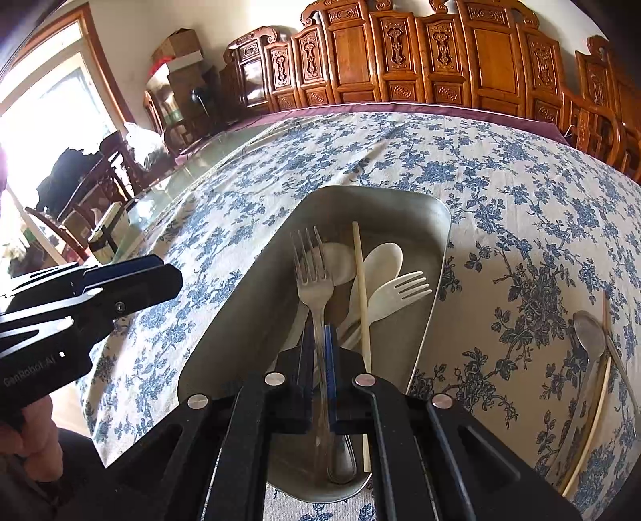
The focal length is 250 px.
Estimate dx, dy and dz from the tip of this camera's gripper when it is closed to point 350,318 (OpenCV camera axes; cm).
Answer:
(2.1, -0.2, 4.5)

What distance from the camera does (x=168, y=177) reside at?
2.079 feet

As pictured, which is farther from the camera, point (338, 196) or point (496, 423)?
point (338, 196)

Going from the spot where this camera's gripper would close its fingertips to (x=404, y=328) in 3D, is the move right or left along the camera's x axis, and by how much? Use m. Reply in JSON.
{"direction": "right", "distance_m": 0.060}

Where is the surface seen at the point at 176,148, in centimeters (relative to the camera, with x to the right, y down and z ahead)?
(-95.3, -81.4, 130.3)

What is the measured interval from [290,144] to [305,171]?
16.5cm

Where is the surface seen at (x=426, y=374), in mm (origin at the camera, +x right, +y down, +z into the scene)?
(71, 69, 141)

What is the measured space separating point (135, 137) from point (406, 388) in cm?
214.0

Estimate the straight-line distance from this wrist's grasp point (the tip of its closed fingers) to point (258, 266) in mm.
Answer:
72

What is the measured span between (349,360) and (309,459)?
9.2 cm

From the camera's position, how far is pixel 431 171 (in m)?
0.284

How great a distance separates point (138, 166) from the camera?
1.236 m

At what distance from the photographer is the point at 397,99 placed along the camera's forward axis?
0.941 m

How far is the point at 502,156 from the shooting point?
0.277m

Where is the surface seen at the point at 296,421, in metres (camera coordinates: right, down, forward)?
(-0.007, 0.046, 0.066)

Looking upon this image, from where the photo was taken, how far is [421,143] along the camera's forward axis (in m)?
0.344

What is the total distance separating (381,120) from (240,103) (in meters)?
1.458

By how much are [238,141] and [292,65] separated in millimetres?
934

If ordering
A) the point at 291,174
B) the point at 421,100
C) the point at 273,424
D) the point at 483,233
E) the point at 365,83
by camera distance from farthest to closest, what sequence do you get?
1. the point at 365,83
2. the point at 421,100
3. the point at 291,174
4. the point at 483,233
5. the point at 273,424

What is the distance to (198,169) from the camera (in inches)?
22.09

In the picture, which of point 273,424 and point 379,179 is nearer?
point 273,424

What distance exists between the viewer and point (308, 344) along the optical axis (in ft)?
0.337

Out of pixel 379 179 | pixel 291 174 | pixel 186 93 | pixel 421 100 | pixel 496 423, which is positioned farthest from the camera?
pixel 186 93

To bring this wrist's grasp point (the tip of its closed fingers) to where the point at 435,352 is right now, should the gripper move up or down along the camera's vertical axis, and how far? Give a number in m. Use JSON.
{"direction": "down", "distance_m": 0.019}

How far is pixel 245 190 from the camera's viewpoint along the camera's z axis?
375 mm

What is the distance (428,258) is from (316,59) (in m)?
1.384

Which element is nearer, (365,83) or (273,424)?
(273,424)
